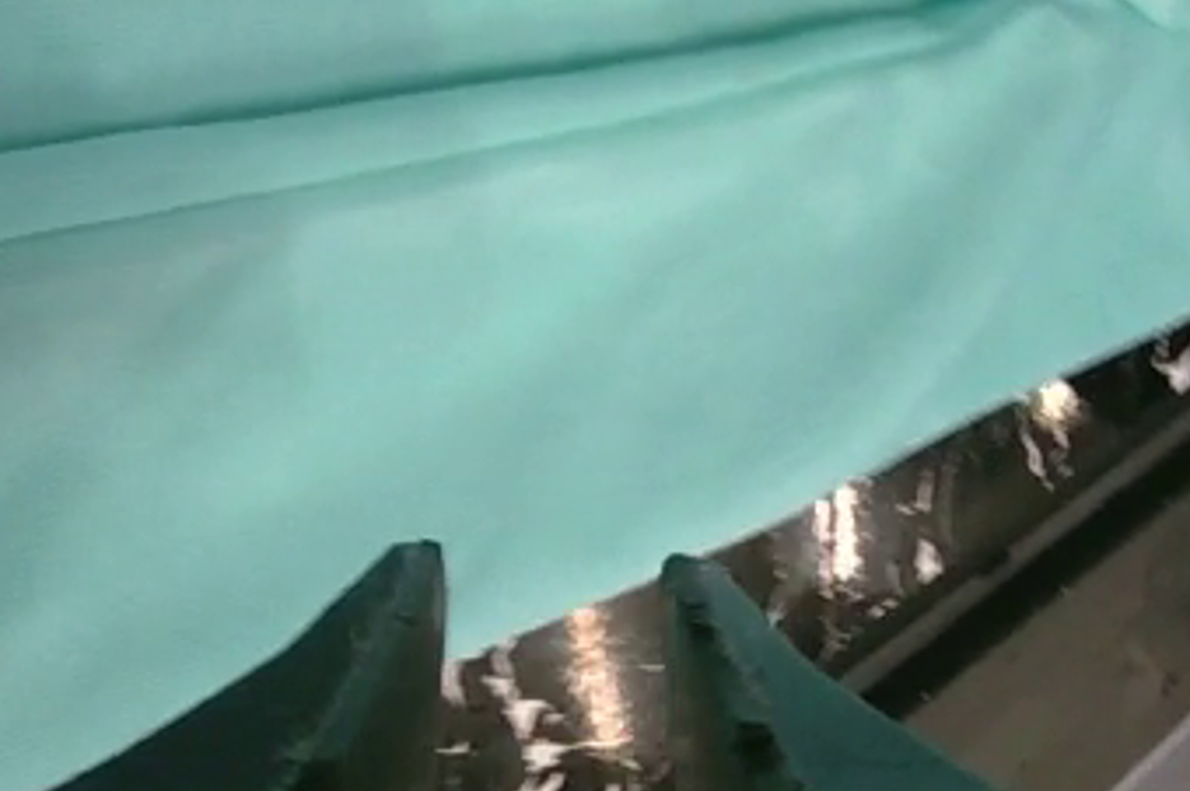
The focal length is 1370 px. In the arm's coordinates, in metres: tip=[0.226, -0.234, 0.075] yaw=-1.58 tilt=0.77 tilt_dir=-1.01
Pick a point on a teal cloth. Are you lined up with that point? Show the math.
Teal cloth: pixel (162, 85)
Going straight down, the gripper lands at: (279, 382)
Gap right in the image: about -0.011 m
Gap up in the image: about 0.043 m
Image right, in the arm's axes = (cos(yaw), sin(yaw)) = (cos(-1.58), sin(-1.58)) = (-0.009, -1.000)
Image up, in the arm's axes = (-sin(yaw), cos(yaw)) = (1.000, -0.009)
Move = gap right * image right + gap up * image up = -0.011 * (-0.009, -1.000) + 0.043 * (1.000, -0.009) = (0.043, 0.011) m
Goal = tip + move = (0.226, -0.234) + (0.043, 0.011) = (0.269, -0.223) m
Distance to move = sqrt(0.043^2 + 0.011^2) = 0.044 m
Lined up (within 0.02 m)? 0.044 >= 0.02, so no
